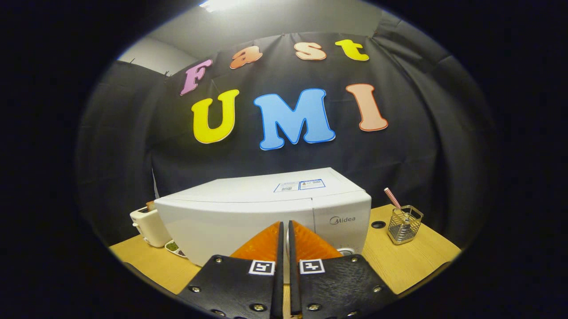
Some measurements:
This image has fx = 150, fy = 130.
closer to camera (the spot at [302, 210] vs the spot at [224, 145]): spot at [302, 210]
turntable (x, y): Not in this picture.
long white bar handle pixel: Not in the image.
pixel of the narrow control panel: [342, 221]
